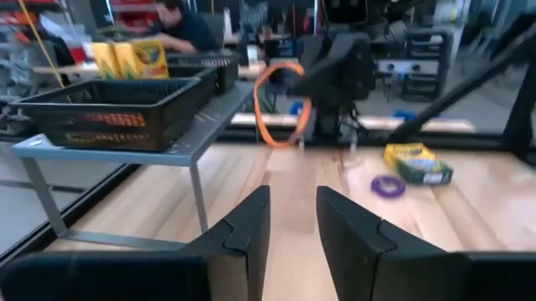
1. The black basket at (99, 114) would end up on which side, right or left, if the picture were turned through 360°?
left
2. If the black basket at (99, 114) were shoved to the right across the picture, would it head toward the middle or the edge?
the middle
